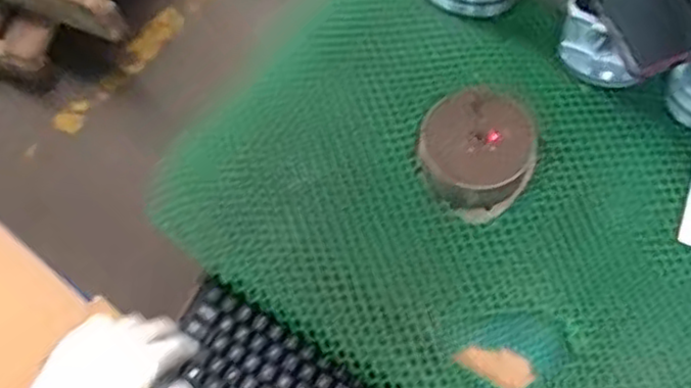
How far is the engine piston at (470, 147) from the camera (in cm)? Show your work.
Edge pixels: (477, 86), (477, 224)
True size ≈ 12.6 cm
Apparent size = 224 - 86 = 138 px
Focal length ≈ 700 px
Distance = focal length * true size / apparent size = 700 * 12.6 / 138 = 63.9 cm
